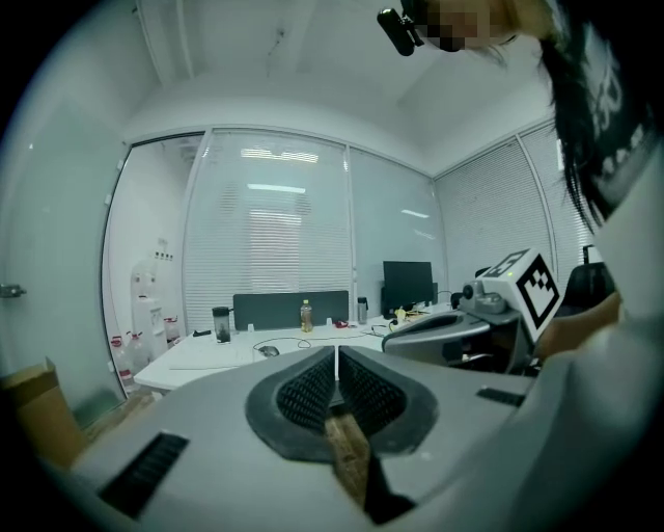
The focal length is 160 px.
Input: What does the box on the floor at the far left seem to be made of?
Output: Cardboard
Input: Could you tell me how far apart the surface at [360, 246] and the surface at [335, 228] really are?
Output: 10.2 inches
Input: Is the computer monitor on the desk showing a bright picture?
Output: No, its screen is dark
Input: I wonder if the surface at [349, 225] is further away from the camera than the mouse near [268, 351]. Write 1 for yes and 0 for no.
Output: 1
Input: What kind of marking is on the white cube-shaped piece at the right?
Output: A black-and-white square fiducial marker
